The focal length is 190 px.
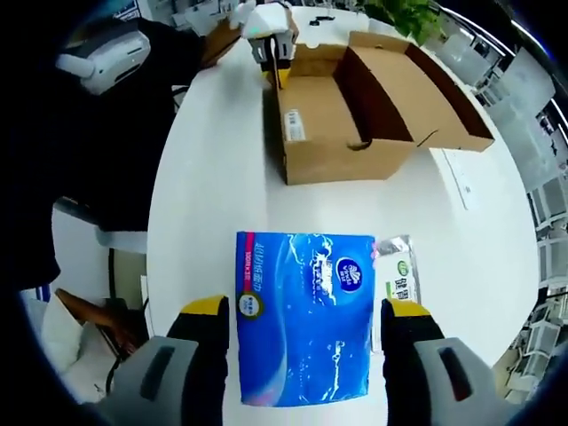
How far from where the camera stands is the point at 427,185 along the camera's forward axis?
10.57 inches

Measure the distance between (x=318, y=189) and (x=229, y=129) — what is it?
0.633ft

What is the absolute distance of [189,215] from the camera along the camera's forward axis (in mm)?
245

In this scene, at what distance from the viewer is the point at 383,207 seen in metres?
0.254

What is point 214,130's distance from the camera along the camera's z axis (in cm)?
29.2

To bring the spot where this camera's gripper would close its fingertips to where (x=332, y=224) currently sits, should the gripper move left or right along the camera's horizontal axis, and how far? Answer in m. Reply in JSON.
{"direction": "right", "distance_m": 0.036}

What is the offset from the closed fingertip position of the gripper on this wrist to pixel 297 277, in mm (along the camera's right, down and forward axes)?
(-11, -19, -21)

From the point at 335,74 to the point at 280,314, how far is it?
0.465 meters

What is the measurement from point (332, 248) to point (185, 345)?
0.098 metres

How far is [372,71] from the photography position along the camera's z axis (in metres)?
0.226

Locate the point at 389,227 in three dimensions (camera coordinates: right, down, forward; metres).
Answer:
(0.132, 0.016, 0.245)

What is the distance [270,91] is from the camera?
1.068ft

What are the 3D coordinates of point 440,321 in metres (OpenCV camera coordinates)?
(0.234, 0.172, 0.201)

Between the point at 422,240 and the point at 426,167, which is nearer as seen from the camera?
the point at 422,240

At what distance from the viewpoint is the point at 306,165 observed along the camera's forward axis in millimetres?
217

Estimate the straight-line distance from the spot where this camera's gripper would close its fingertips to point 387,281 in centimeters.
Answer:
11.0

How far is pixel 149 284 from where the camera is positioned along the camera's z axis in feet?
0.690

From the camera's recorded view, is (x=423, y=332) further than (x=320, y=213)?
No

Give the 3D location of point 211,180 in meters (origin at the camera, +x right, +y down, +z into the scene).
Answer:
(-0.129, -0.054, 0.261)

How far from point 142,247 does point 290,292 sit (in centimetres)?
41.4

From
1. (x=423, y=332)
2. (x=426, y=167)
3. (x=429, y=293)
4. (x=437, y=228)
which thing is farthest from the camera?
(x=426, y=167)

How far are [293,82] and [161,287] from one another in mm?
461

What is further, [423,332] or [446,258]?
[446,258]

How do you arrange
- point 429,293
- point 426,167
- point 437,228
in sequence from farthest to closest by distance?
1. point 426,167
2. point 437,228
3. point 429,293

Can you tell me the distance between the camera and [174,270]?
0.220m

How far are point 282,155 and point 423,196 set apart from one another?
9.51 inches

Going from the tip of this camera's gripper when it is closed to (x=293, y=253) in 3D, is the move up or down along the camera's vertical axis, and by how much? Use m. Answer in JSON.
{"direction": "up", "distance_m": 0.033}
